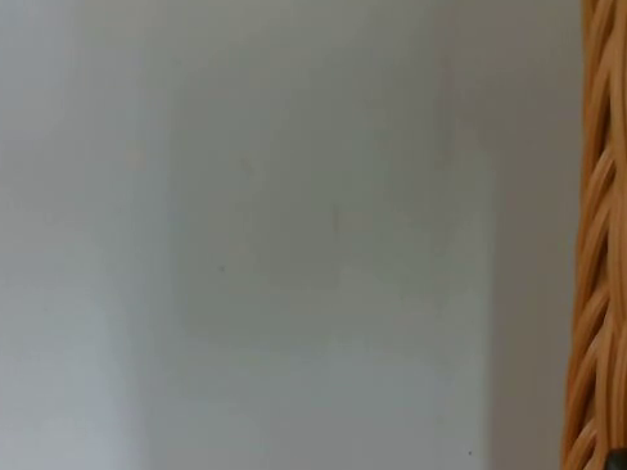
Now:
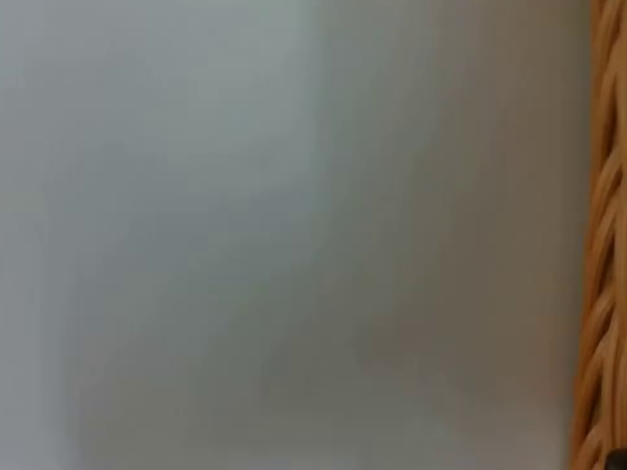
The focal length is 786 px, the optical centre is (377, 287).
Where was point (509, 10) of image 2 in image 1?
out of view
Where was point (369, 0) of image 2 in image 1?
out of view
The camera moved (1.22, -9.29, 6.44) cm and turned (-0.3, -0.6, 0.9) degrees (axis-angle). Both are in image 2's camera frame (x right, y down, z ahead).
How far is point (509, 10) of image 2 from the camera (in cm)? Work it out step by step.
Same point in image 1: out of view, so can't triangulate
Depth by eye ≈ 13.8 cm
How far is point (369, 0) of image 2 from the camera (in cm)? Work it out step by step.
Same point in image 1: out of view, so can't triangulate
Depth by eye ≈ 12.6 cm
